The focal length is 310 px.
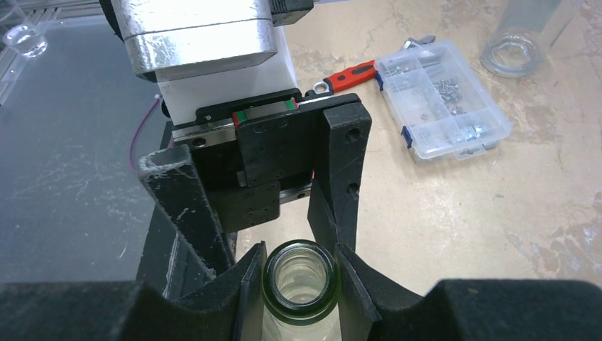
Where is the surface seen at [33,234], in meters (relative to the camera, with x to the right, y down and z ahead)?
(-0.427, 0.094, 0.477)

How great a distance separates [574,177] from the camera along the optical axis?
16.65 inches

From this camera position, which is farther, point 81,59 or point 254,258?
point 81,59

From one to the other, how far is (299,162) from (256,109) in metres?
0.042

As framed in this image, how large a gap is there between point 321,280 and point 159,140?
0.502 m

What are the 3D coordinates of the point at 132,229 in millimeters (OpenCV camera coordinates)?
(-262, 83, 460)

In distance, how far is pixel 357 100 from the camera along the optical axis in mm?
145

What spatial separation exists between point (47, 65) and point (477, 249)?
0.912m

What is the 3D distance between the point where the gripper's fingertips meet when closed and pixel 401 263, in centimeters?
29.2

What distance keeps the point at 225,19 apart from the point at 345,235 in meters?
0.119

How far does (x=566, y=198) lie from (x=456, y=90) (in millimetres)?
211

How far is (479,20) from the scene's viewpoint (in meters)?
0.590

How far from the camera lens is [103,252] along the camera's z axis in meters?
0.448

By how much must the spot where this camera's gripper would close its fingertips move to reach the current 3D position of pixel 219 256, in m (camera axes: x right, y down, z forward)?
(-0.040, 0.004, 0.002)

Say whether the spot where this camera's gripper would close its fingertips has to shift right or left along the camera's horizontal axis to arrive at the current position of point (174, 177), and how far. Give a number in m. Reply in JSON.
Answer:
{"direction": "left", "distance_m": 0.050}

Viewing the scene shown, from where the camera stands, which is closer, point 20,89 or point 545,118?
point 545,118

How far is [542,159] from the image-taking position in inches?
17.38

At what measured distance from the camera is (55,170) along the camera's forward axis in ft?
1.745

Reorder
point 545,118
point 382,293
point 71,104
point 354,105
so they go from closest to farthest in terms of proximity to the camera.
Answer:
point 382,293 → point 354,105 → point 545,118 → point 71,104

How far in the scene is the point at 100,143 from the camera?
548mm

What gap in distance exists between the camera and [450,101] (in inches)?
18.61

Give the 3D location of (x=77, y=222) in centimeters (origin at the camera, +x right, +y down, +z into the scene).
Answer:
(-35.8, 7.6, 47.7)

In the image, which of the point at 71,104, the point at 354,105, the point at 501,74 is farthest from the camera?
the point at 71,104

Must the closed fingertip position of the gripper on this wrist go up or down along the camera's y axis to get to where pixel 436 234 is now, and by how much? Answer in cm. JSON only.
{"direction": "down", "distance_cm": 4.5}

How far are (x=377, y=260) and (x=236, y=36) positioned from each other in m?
0.368

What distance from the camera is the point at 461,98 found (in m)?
0.471
